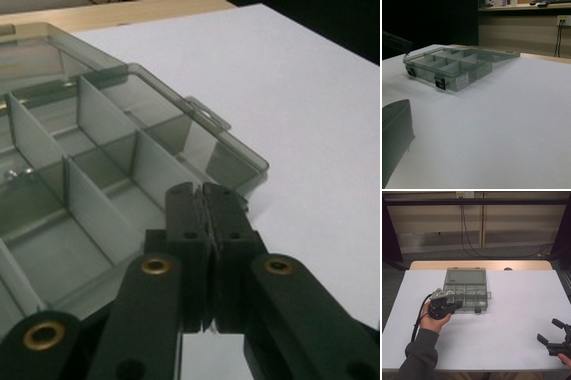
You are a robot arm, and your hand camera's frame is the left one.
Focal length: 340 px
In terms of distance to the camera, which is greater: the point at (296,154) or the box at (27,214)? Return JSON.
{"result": "point at (296,154)"}
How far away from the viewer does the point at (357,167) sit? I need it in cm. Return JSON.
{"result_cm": 30.8}
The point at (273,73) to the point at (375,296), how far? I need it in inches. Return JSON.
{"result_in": 10.4}
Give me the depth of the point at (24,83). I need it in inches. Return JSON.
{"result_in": 10.3}
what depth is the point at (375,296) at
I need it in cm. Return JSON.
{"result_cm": 21.6}
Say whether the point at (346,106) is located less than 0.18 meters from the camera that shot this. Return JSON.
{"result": false}
